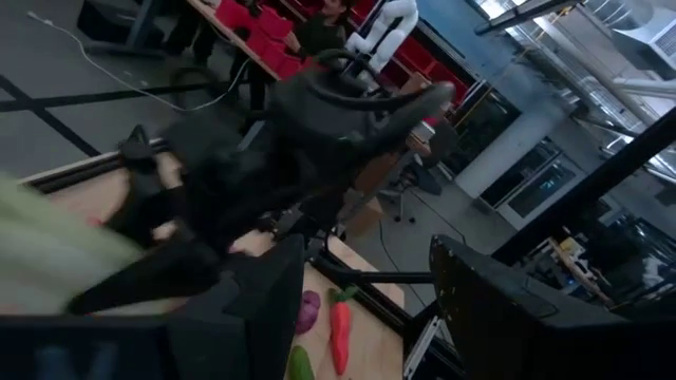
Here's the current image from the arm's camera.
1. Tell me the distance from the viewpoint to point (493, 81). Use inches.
~204.8 inches
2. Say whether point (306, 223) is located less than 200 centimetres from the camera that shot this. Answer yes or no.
Yes
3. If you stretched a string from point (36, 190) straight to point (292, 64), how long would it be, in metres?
~1.876 metres
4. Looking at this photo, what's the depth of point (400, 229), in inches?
~153.0 inches
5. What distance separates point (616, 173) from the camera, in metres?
~0.635 metres
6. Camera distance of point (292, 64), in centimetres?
~217.9 centimetres
